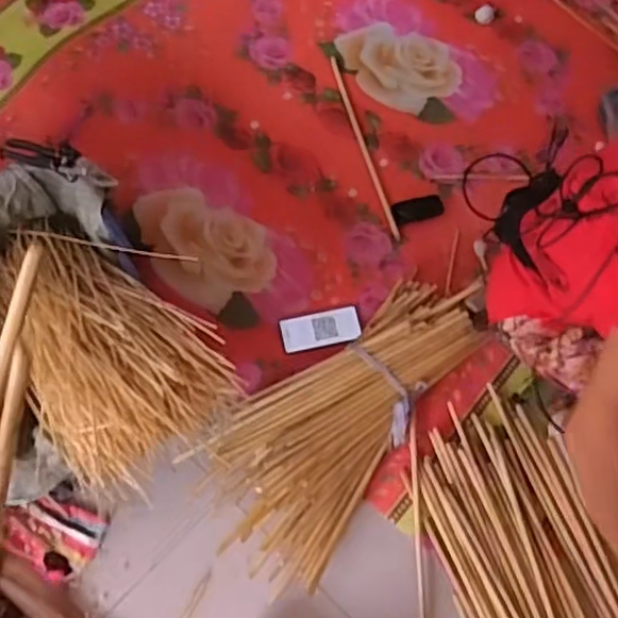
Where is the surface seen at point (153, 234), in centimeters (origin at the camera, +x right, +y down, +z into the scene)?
(-31.6, -15.2, 146.7)

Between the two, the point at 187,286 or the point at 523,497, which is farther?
the point at 187,286

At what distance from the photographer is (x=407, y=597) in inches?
48.40

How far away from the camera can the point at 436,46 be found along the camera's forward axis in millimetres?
1715

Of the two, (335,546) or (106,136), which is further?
(106,136)

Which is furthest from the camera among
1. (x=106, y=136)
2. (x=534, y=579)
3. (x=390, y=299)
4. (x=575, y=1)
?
(x=575, y=1)

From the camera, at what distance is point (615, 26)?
1.655 metres

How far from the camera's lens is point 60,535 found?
50.16 inches

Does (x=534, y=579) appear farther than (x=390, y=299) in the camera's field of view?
No

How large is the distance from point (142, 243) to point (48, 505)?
51.9 cm

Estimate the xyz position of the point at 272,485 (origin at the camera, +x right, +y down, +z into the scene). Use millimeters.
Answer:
(-61, 297, 1223)

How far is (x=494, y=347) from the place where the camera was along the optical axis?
135.9 cm

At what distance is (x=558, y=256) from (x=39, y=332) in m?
0.763

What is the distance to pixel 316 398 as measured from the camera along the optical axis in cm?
125.8

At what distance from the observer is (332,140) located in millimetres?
1619

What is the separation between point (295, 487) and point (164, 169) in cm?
73.3

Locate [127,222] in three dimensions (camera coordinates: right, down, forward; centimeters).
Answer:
(-37.3, -17.7, 147.9)

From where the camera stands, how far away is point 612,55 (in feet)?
5.335

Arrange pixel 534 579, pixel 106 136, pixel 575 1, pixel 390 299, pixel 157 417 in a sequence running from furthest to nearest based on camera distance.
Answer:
pixel 575 1, pixel 106 136, pixel 390 299, pixel 534 579, pixel 157 417

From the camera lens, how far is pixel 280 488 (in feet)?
4.015

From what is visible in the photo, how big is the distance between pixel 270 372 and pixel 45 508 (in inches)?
18.34

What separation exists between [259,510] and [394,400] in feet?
0.986

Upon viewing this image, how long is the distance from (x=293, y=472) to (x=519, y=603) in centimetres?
44.4
